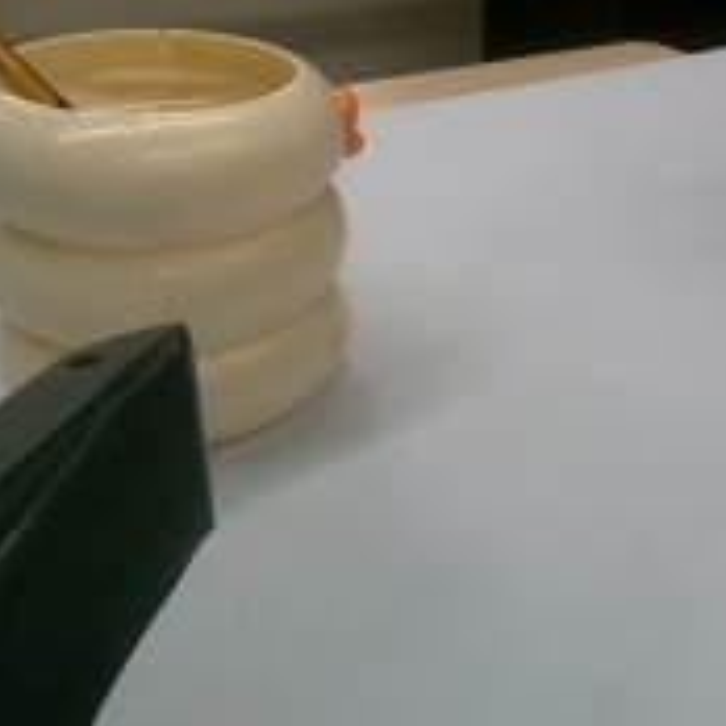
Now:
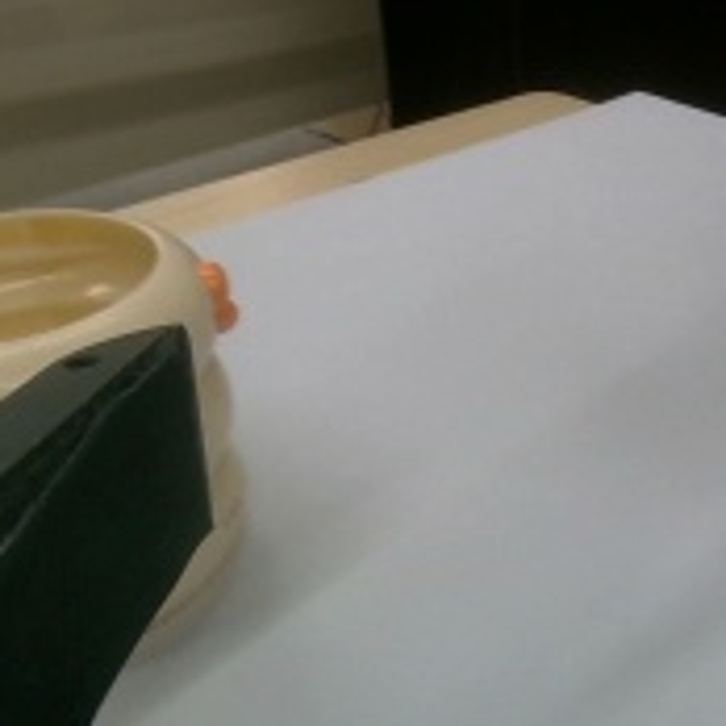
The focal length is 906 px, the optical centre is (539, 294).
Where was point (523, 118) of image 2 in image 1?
[619, 60]
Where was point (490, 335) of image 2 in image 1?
[584, 234]
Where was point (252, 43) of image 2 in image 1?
out of view
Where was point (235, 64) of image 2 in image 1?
[336, 14]
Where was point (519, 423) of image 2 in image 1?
[609, 309]
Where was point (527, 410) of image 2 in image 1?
[618, 300]
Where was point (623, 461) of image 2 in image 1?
[711, 351]
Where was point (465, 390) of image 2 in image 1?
[557, 276]
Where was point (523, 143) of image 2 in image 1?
[624, 79]
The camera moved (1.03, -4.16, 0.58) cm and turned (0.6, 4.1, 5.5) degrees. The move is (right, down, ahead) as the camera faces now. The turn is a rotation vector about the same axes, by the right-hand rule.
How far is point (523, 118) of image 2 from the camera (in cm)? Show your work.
In image 1: (619, 60)
Lens distortion: small
Without the rotation = (619, 60) rotated by (-0.6, -4.1, -5.5) degrees = (532, 67)
Disparity in y = 67 - 118 = -51 px
Pixels from centre = 67 - 294 = -227 px
Depth = (focal length * move down - pixels from centre * move ahead) / disparity = (906 * (-4.16) - (-227) * 0.58) / (-51) = (-3768.96 - (-131.66)) / (-51) = -3637.3 / (-51) = 71.3 cm
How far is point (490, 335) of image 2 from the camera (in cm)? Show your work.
In image 1: (584, 234)
Lens distortion: small
Without the rotation = (584, 234) rotated by (-0.6, -4.1, -5.5) degrees = (514, 243)
Disparity in y = 243 - 335 = -92 px
Pixels from centre = 243 - 294 = -51 px
Depth = (focal length * move down - pixels from centre * move ahead) / disparity = (906 * (-4.16) - (-51) * 0.58) / (-92) = (-3768.96 - (-29.58)) / (-92) = -3739.38 / (-92) = 40.6 cm
